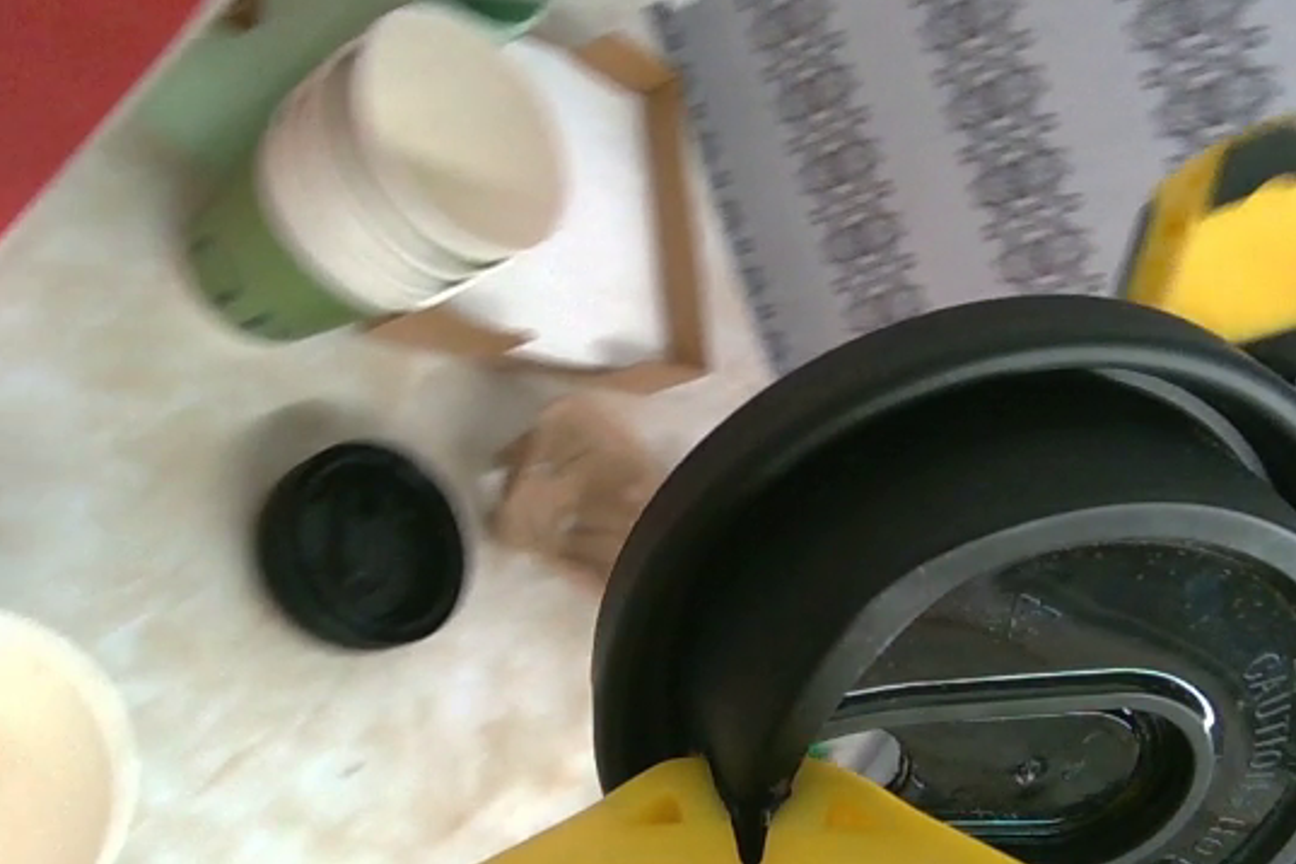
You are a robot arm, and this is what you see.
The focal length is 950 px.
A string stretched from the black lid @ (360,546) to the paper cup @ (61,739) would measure 6.5 inches.
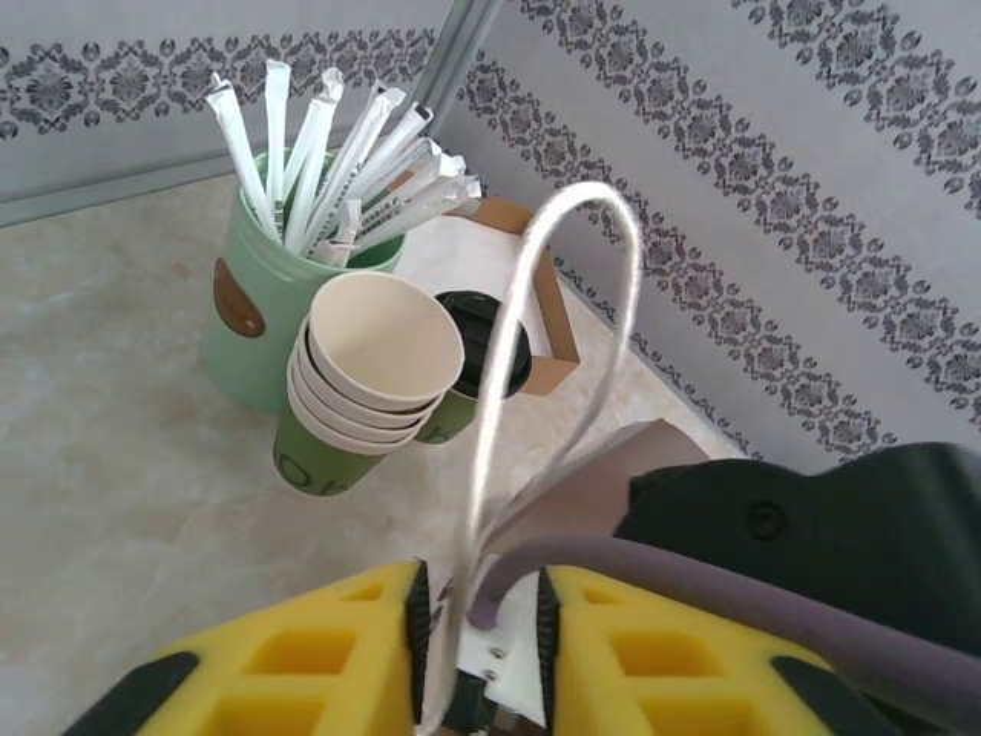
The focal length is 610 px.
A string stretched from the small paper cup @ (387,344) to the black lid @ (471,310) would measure 3.6 inches.
